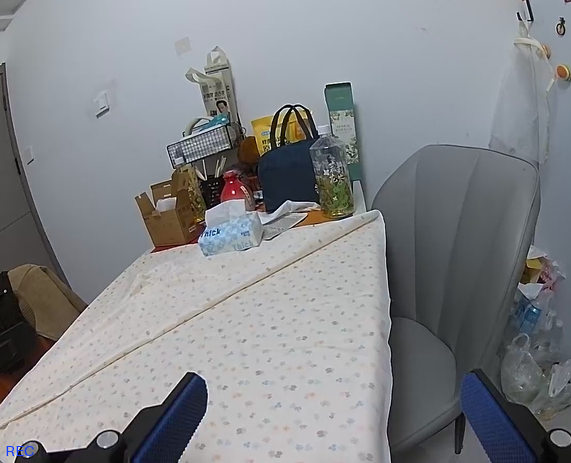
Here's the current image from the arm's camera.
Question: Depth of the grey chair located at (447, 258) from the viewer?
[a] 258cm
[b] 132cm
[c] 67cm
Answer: c

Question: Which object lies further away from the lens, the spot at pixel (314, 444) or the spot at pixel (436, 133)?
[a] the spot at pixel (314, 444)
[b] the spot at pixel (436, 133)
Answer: b

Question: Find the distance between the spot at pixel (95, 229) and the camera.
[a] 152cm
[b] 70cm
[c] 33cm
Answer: a

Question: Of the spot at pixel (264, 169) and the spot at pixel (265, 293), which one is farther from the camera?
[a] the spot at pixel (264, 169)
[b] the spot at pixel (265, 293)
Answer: a

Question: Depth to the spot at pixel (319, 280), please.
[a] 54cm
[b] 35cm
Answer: a

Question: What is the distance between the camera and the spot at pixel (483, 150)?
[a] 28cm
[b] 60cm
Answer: b

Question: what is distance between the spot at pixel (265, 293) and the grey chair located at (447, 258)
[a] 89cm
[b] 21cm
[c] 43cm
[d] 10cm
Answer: c

